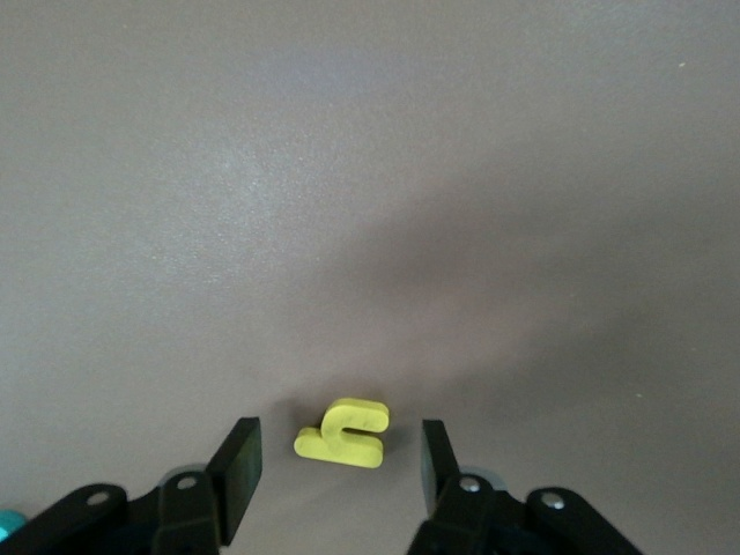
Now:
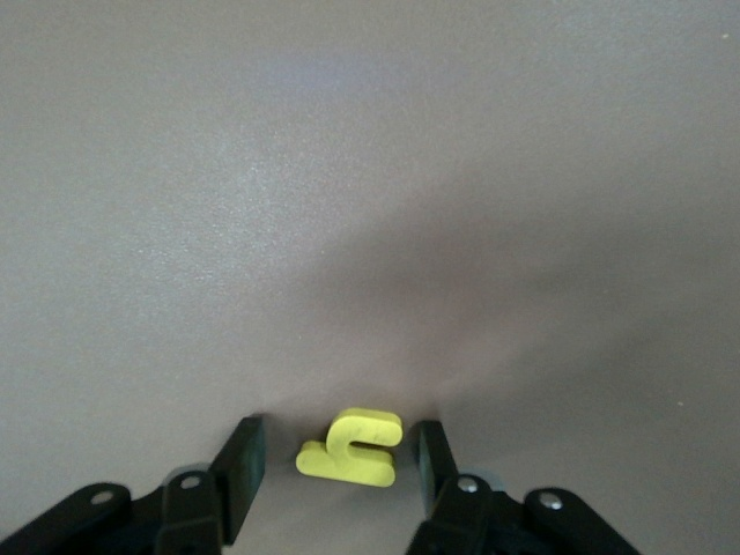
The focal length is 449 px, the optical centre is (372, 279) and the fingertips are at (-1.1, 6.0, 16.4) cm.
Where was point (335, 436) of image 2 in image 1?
[329, 423]
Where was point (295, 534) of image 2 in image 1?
[294, 509]
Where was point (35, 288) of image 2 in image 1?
[60, 290]
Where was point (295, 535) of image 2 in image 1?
[294, 510]
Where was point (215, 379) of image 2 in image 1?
[222, 372]
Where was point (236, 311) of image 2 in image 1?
[240, 311]
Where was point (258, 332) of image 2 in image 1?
[259, 330]
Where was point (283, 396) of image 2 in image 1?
[282, 387]
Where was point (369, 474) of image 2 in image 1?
[359, 457]
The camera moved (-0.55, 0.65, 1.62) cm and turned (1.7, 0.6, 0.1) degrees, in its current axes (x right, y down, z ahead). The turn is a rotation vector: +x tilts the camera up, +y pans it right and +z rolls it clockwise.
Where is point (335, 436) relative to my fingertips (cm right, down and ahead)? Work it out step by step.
Same point in image 1: (329, 423)
Lens distortion: small
Corrected for the turn = (329, 423) rotated by (-1.7, -0.6, -0.1) degrees = (324, 438)
Shift in x = 324 - 335 = -11 px
Pixels from centre = 324 - 372 = -48 px
Depth = (focal length * move right - pixels from centre * move ahead) / shift = (449 * (-0.55) - (-48) * 1.62) / (-11) = (-246.95 - (-77.76)) / (-11) = -169.19 / (-11) = 15.4 cm
Right of the camera = (x - centre x) * depth / focal length = (335 - 372) * 15.4 / 449 = -1.3 cm
Down from the camera = (y - centre y) * depth / focal length = (436 - 279) * 15.4 / 449 = 5.4 cm
Offset = (right, down, depth) - fingertips = (-1.3, 5.4, 15.4) - (-1.1, 6.0, 16.4) = (-0.2, -0.6, -1.0) cm
Between the fingers? yes
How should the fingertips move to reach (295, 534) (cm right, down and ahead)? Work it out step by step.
Same point in image 1: (294, 509)
Lens distortion: small
Corrected for the turn = (294, 509) rotated by (-1.7, -0.6, -0.1) degrees = (288, 527)
Shift in x = 288 - 295 = -7 px, too small to triangulate
Estimated depth ≈ 16.1 cm
Right of the camera ≈ -2.8 cm
Down from the camera ≈ 9.3 cm
Offset = (right, down, depth) - fingertips = (-2.8, 9.3, 16.1) - (-1.1, 6.0, 16.4) = (-1.7, 3.3, -0.3) cm
Between the fingers? no
